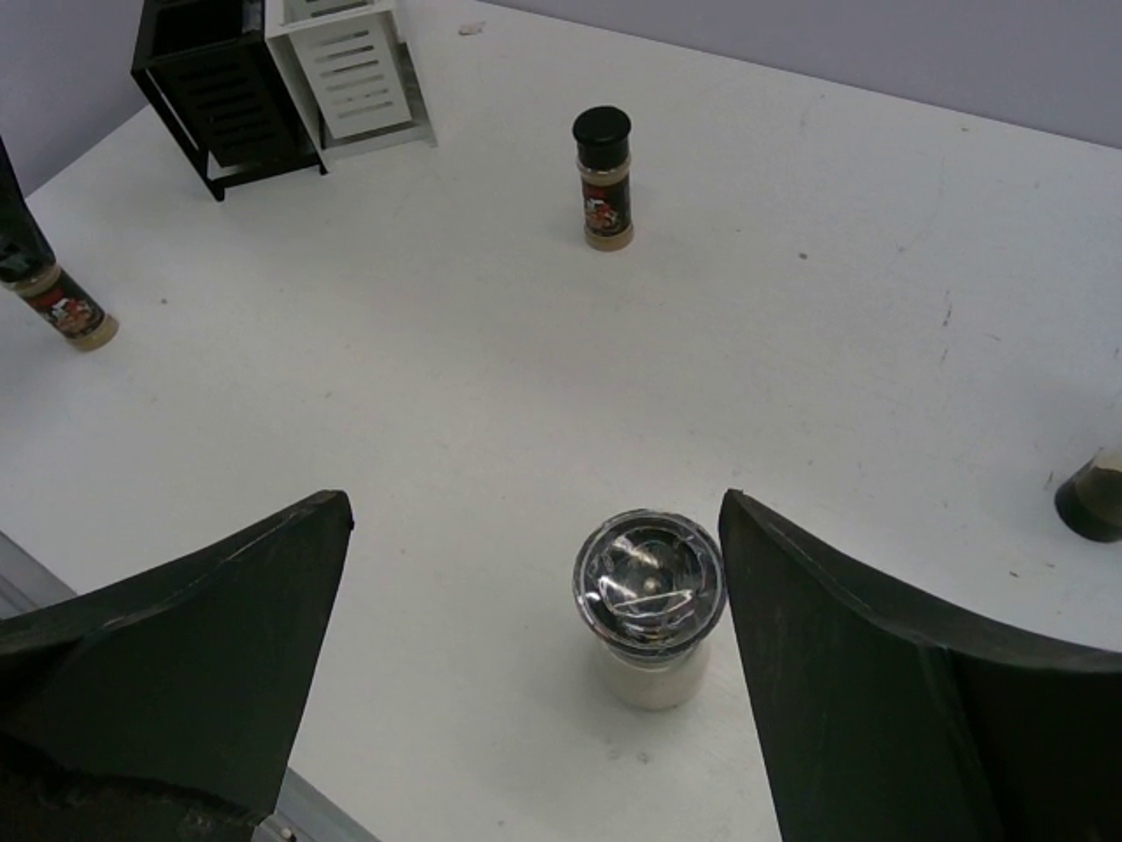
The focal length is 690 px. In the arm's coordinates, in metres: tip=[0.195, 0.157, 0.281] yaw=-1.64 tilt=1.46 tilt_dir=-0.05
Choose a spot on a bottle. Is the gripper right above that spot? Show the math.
Bottle: at (602, 130)
Spot straight below the gripper: (609, 726)
Error right in the image ≈ 0.012 m
Error up in the image ≈ 0.363 m
Image right, in the arm's axes = (cos(yaw), sin(yaw)) = (cos(-1.64), sin(-1.64)) = (-0.069, -0.998)
Image up, in the arm's axes = (-sin(yaw), cos(yaw)) = (0.998, -0.069)
Move = error right × image right + error up × image up = 0.012 × (-0.069, -0.998) + 0.363 × (0.998, -0.069) = (0.361, -0.037) m
Goal = tip + move = (0.195, 0.157) + (0.361, -0.037) = (0.556, 0.120) m
Length of the move = √(0.361² + (-0.037)²) = 0.363 m
Lined up (within 0.02 m)? 0.363 ≥ 0.02, so no
